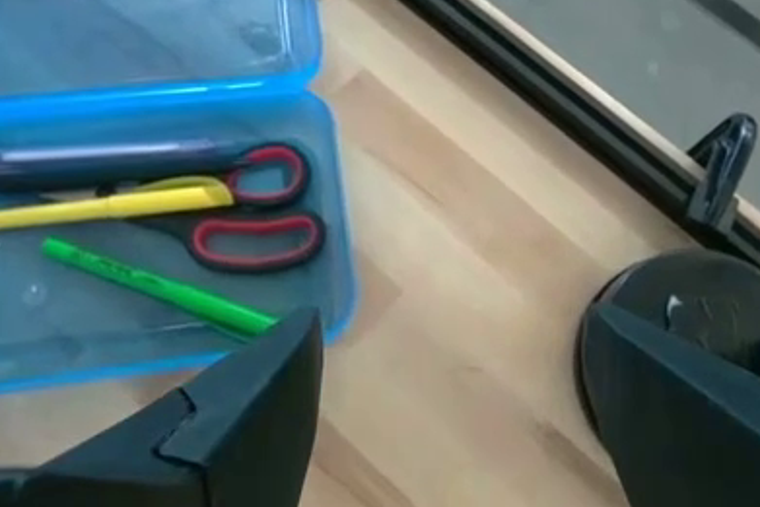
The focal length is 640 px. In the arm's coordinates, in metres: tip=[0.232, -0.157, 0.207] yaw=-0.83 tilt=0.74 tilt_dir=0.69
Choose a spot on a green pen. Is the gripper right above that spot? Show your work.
Green pen: at (160, 282)
Going straight down, the gripper lands at: (409, 436)
Offset right in the image: about -0.126 m
Offset up in the image: about 0.071 m
Image right, in the arm's axes = (cos(yaw), sin(yaw)) = (cos(-0.83), sin(-0.83)) = (0.675, -0.738)
Image up, in the arm's axes = (-sin(yaw), cos(yaw)) = (0.738, 0.675)
Move = offset right * image right + offset up * image up = -0.126 * (0.675, -0.738) + 0.071 * (0.738, 0.675) = (-0.033, 0.141) m
Goal = tip + move = (0.232, -0.157) + (-0.033, 0.141) = (0.199, -0.016) m
Length of the move = sqrt((-0.033)^2 + 0.141^2) = 0.145 m
Lined up (within 0.02 m)? 0.145 >= 0.02, so no
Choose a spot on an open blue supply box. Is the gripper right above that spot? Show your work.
Open blue supply box: at (109, 177)
Going straight down, the gripper lands at: (409, 436)
Offset right in the image: about -0.162 m
Offset up in the image: about 0.129 m
Image right, in the arm's axes = (cos(yaw), sin(yaw)) = (cos(-0.83), sin(-0.83)) = (0.675, -0.738)
Image up, in the arm's axes = (-sin(yaw), cos(yaw)) = (0.738, 0.675)
Move = offset right * image right + offset up * image up = -0.162 * (0.675, -0.738) + 0.129 * (0.738, 0.675) = (-0.014, 0.207) m
Goal = tip + move = (0.232, -0.157) + (-0.014, 0.207) = (0.218, 0.050) m
Length of the move = sqrt((-0.014)^2 + 0.207^2) = 0.207 m
Lined up (within 0.02 m)? 0.207 >= 0.02, so no
